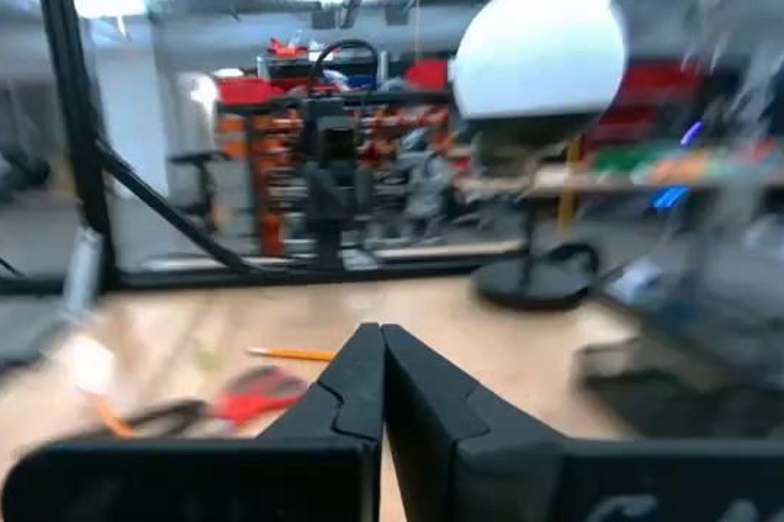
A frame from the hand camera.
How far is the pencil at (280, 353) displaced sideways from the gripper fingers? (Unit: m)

Left 0.070m.

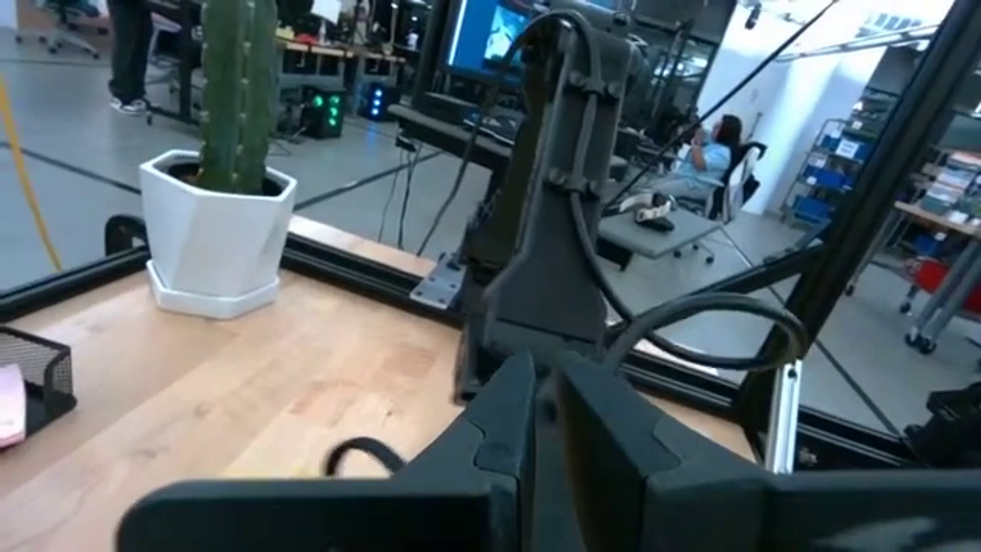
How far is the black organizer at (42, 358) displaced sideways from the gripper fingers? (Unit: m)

Left 0.337m.

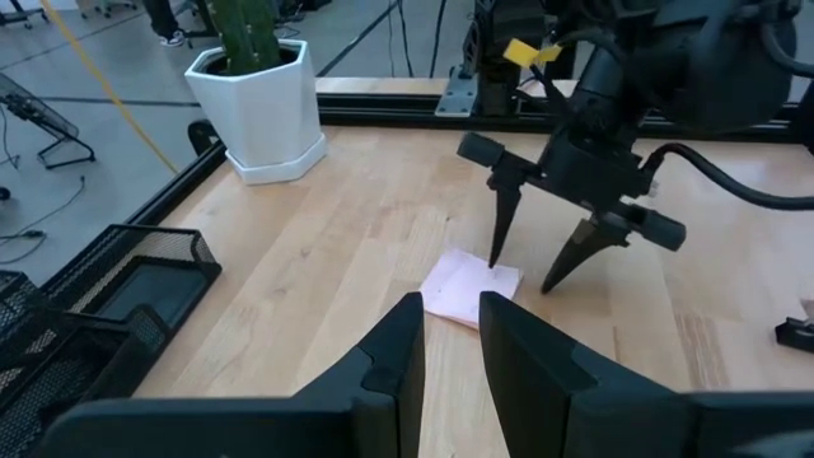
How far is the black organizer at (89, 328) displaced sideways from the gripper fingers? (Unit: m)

Left 0.264m.

